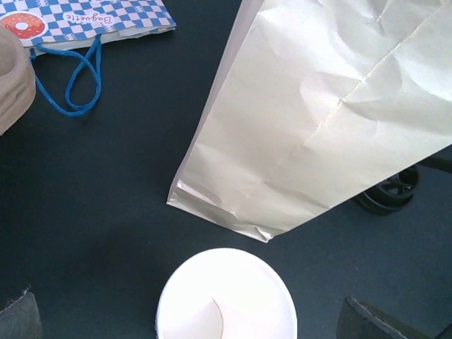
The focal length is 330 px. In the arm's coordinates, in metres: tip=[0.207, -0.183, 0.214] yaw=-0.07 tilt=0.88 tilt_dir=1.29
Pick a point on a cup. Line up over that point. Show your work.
Cup: at (226, 322)
Going straight down, the gripper lands at: (129, 333)
Gap right in the picture ≈ 0.084 m
Gap up in the picture ≈ 0.010 m
Picture right, in the arm's axes = (cos(yaw), sin(yaw)) = (cos(-0.07), sin(-0.07)) = (0.998, -0.070)
Picture up, in the arm's axes = (-sin(yaw), cos(yaw)) = (0.070, 0.998)
Move = gap right · picture right + gap up · picture up = 0.084 · (0.998, -0.070) + 0.010 · (0.070, 0.998) = (0.085, 0.004) m
Goal = tip + move = (0.207, -0.183) + (0.085, 0.004) = (0.292, -0.179) m
Length of the move = √(0.085² + 0.004²) = 0.085 m
Lined up before moving (within 0.02 m)? 0.085 ≥ 0.02, so no
